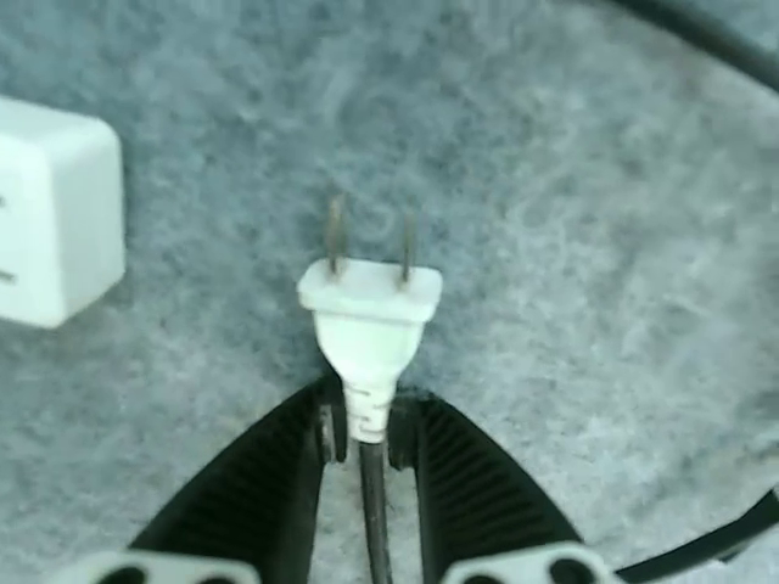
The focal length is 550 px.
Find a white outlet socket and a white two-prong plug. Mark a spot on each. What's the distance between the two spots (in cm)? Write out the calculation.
White outlet socket: pixel (61, 157), depth ≈ 7.0 cm
White two-prong plug: pixel (371, 307), depth ≈ 8.9 cm
Difference across the image ≈ 4.3 cm
Depth difference = 8.9 - 7.0 = 1.9 cm
Straight-line distance = sqrt(difference across the image^2 + depth difference^2) = sqrt(4.3^2 + 1.9^2) = 4.7 cm
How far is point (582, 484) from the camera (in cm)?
11.6
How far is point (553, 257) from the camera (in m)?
0.091
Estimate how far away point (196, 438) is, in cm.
11.4
